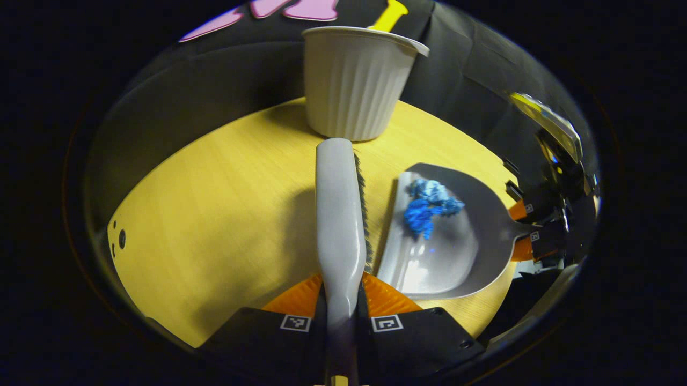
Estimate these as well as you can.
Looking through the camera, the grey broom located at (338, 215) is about 11.6 centimetres away.
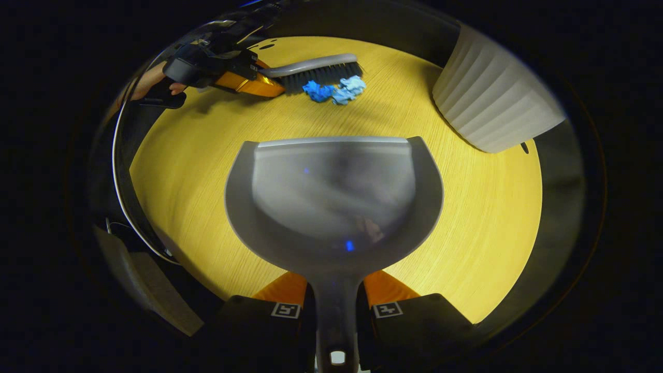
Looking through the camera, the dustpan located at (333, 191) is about 17.0 centimetres away.
